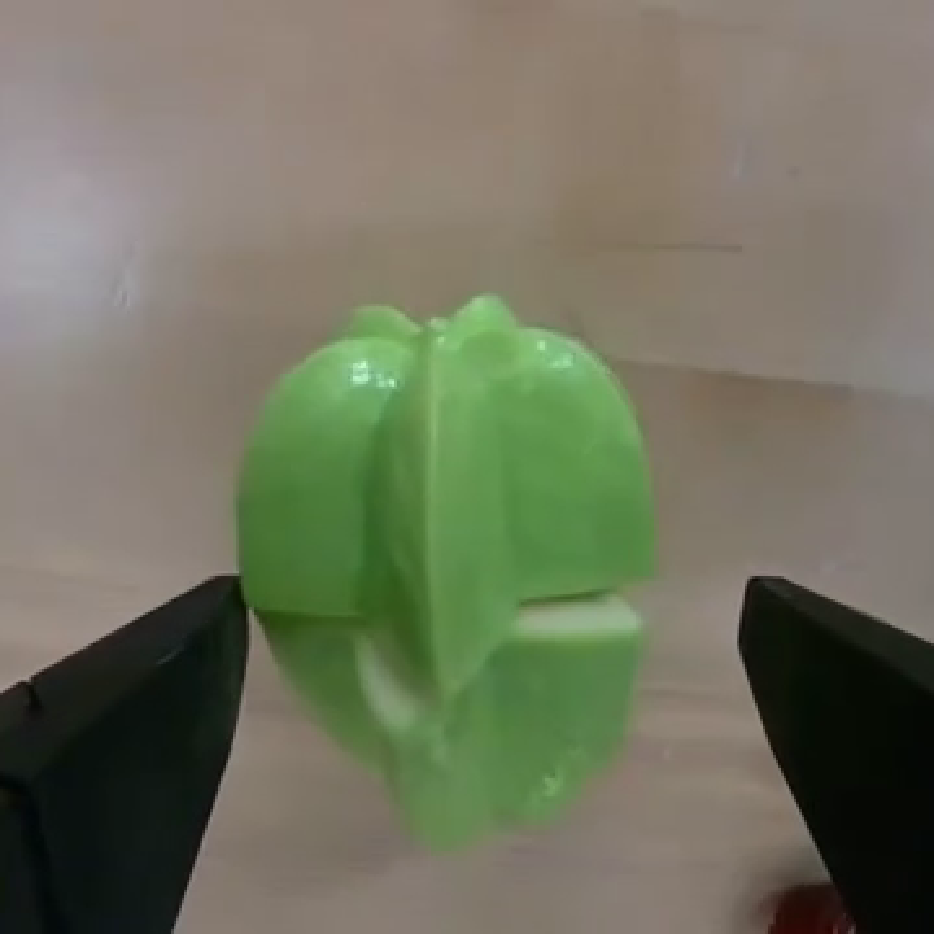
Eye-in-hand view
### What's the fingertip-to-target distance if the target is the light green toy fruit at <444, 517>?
29 mm

